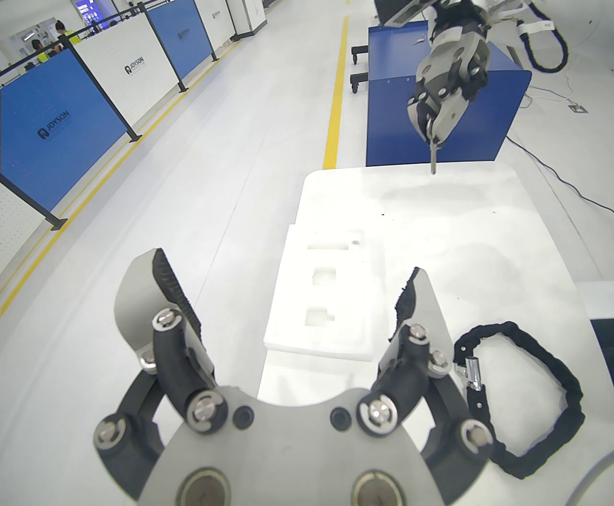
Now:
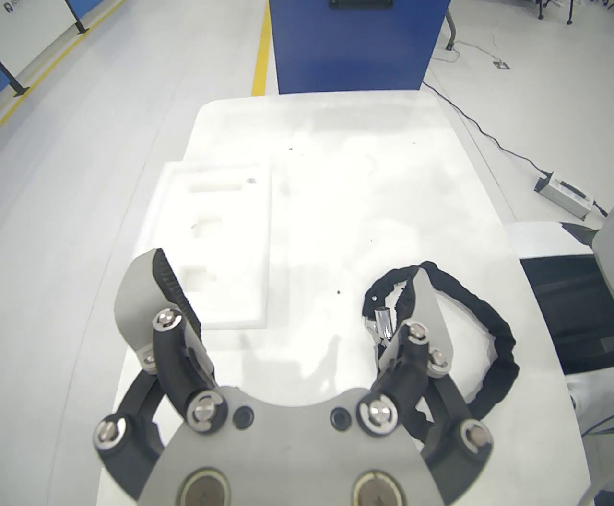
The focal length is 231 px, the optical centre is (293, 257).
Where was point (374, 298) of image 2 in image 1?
[463, 348]
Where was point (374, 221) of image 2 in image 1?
[459, 281]
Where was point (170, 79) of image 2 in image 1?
[256, 134]
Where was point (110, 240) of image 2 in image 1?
[205, 267]
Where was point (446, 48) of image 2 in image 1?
hidden
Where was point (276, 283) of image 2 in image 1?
[377, 326]
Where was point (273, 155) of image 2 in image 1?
[368, 219]
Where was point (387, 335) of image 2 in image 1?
[475, 380]
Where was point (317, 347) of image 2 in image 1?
hidden
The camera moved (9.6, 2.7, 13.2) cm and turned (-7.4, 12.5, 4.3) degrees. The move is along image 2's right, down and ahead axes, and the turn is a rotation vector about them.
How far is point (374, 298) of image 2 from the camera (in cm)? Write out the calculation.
Same point in image 1: (463, 348)
Lens distortion: too large to triangulate
Depth by eye ~ 31.8 cm
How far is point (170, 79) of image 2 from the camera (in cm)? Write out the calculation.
Same point in image 1: (256, 134)
Lens distortion: too large to triangulate
Depth by eye ~ 178.3 cm
